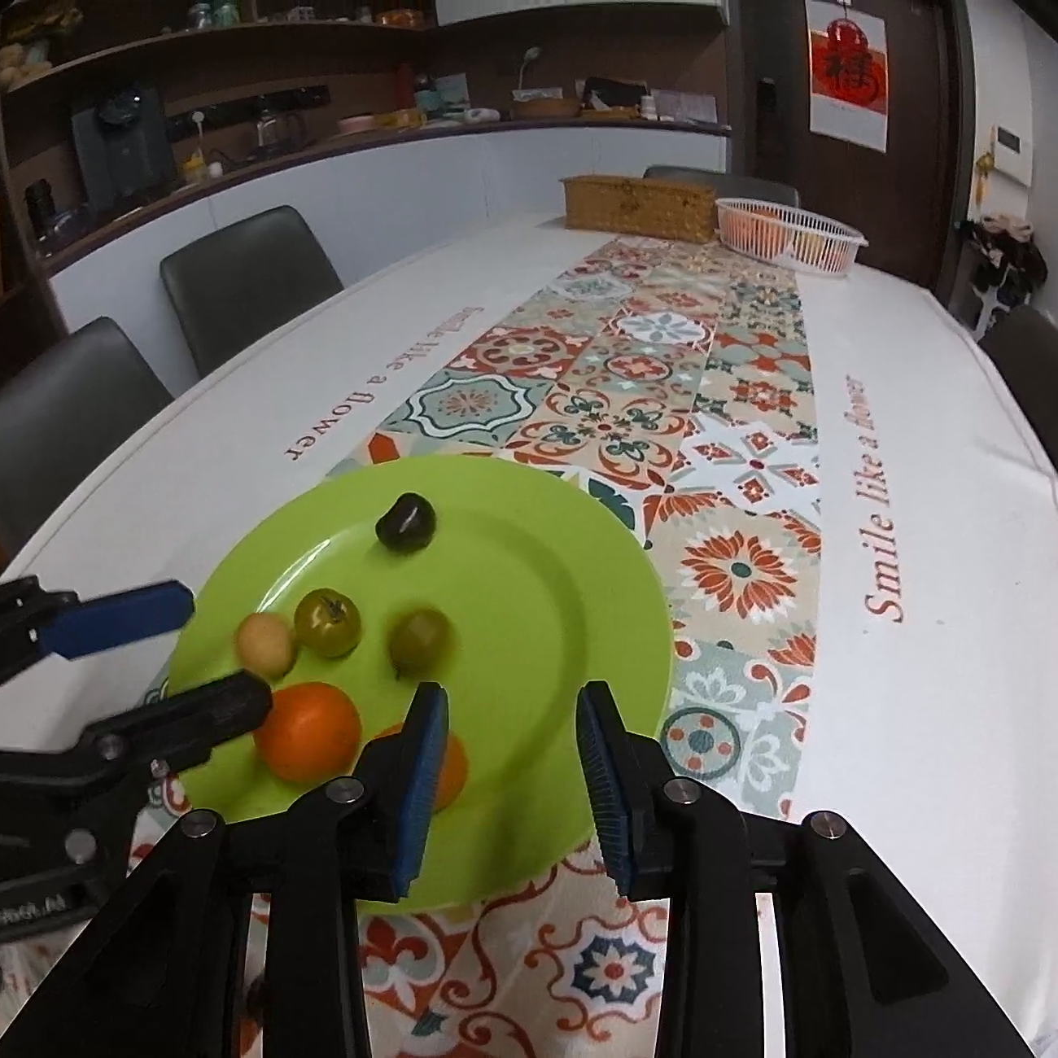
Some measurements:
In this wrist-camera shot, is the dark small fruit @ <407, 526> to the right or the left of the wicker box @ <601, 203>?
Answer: left
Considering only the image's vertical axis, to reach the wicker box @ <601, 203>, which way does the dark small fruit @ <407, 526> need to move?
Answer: up
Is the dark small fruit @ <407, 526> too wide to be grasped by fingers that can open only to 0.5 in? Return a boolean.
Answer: true
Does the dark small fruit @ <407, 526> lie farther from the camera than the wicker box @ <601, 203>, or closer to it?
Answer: closer
